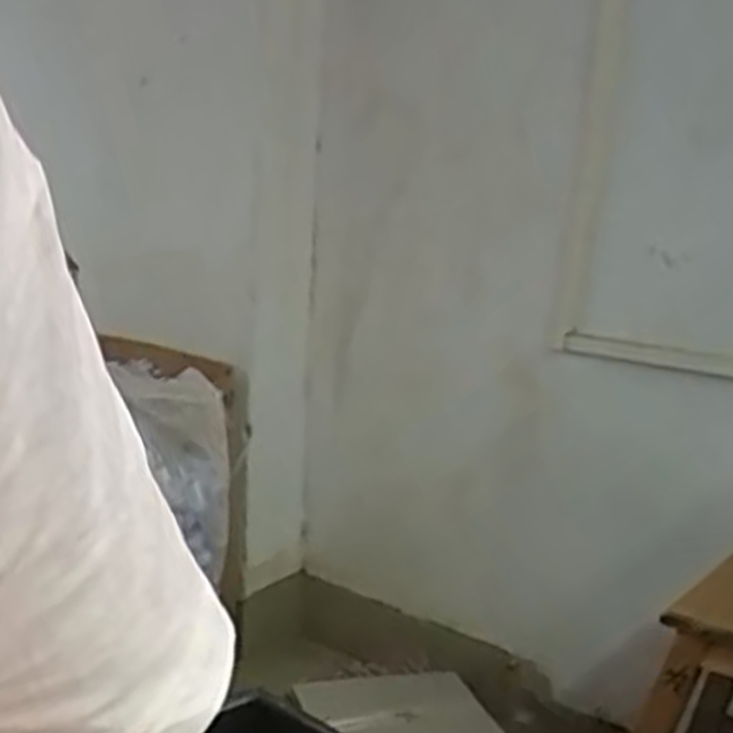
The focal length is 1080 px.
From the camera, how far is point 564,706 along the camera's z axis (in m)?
1.748

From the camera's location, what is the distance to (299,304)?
2.030 meters

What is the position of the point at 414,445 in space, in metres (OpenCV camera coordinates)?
(0.083, 0.144, 1.942)

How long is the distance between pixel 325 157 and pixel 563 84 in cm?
44.9

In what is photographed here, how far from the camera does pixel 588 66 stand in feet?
5.246

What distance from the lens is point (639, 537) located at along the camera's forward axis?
159.9 cm

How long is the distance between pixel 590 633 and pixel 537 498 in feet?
0.745

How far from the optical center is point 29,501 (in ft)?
0.894

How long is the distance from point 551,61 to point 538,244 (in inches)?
10.22

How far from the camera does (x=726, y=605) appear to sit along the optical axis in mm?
1473

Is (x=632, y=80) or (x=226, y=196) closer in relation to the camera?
(x=632, y=80)

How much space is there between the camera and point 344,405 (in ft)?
6.621

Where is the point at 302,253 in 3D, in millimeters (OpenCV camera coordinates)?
(-116, -195, 1926)

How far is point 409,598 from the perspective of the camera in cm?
192.8

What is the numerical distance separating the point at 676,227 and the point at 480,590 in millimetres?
682

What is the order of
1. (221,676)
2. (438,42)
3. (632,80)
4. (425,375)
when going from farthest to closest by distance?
(425,375) > (438,42) > (632,80) > (221,676)

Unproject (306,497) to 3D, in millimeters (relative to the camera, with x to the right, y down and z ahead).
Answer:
(-116, 251, 2050)

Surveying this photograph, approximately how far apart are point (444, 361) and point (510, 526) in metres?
0.303

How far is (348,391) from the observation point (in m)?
2.008

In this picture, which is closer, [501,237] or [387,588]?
[501,237]

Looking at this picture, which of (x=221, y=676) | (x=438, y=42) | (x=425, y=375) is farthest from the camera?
(x=425, y=375)

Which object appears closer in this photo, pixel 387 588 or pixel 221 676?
pixel 221 676

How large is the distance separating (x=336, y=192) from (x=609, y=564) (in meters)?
0.783
